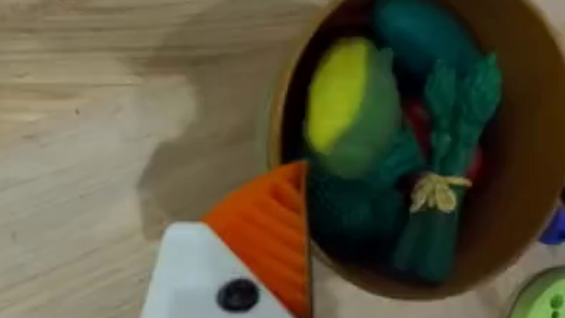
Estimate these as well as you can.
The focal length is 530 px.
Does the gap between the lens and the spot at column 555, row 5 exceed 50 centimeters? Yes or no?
No.

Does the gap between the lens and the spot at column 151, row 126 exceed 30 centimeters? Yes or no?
No.

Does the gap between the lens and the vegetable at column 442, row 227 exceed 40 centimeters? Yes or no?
No.

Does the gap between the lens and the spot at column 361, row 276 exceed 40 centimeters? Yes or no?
No.

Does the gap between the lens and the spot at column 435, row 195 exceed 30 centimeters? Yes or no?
No.

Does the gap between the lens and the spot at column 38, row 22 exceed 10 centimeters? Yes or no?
Yes.

